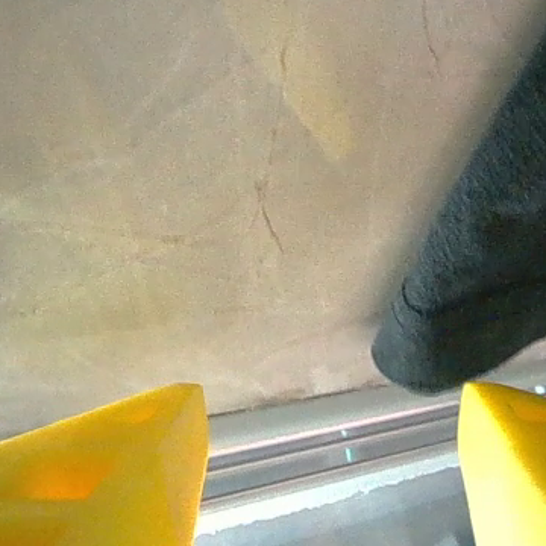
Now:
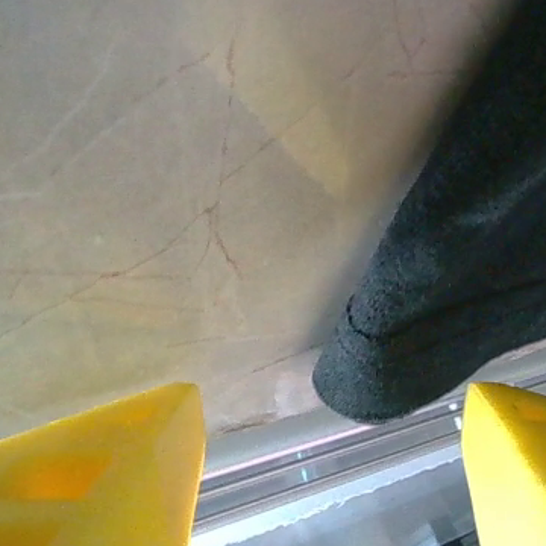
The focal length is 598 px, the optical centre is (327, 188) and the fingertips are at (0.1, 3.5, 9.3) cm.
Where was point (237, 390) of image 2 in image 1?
[274, 361]
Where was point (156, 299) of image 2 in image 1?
[208, 266]
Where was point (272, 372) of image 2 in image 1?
[307, 346]
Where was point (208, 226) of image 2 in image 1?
[256, 200]
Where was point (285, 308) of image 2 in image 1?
[322, 284]
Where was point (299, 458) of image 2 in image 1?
[344, 437]
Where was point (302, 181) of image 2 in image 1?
[341, 165]
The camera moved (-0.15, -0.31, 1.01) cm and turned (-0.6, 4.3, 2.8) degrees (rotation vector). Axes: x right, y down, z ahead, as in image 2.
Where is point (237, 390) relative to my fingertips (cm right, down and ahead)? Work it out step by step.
Same point in image 1: (274, 361)
Lens distortion: small
Without the rotation = (274, 361) rotated by (0.6, -4.3, -2.8) degrees = (237, 359)
Shift in y = 359 - 390 = -31 px
Pixels from centre = 359 - 188 = 171 px
Depth = (focal length · move down - pixels from centre · move ahead) / shift = (598 · (-0.31) - 171 · 1.01) / (-31) = (-185.38 - 172.71) / (-31) = -358.09 / (-31) = 11.6 cm
Right of the camera = (x - centre x) · depth / focal length = (237 - 327) · 11.6 / 598 = -1.7 cm
Down from the camera = (y - centre y) · depth / focal length = (390 - 188) · 11.6 / 598 = 3.9 cm
From the fingertips = (right, down, depth) - fingertips = (-1.7, 3.9, 11.6) - (0.1, 3.5, 9.3) = (-1.8, 0.4, 2.3) cm
Between the fingers? no
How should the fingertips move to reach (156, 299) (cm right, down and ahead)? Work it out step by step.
Same point in image 1: (208, 266)
Lens distortion: small
Without the rotation = (208, 266) rotated by (0.6, -4.3, -2.8) degrees = (165, 268)
Shift in y = 268 - 299 = -31 px
Pixels from centre = 268 - 188 = 80 px
Depth = (focal length · move down - pixels from centre · move ahead) / shift = (598 · (-0.31) - 80 · 1.01) / (-31) = (-185.38 - 80.8) / (-31) = -266.18 / (-31) = 8.6 cm
Right of the camera = (x - centre x) · depth / focal length = (156 - 327) · 8.6 / 598 = -2.5 cm
Down from the camera = (y - centre y) · depth / focal length = (299 - 188) · 8.6 / 598 = 1.6 cm
From the fingertips = (right, down, depth) - fingertips = (-2.5, 1.6, 8.6) - (0.1, 3.5, 9.3) = (-2.6, -1.9, -0.7) cm
Between the fingers? no
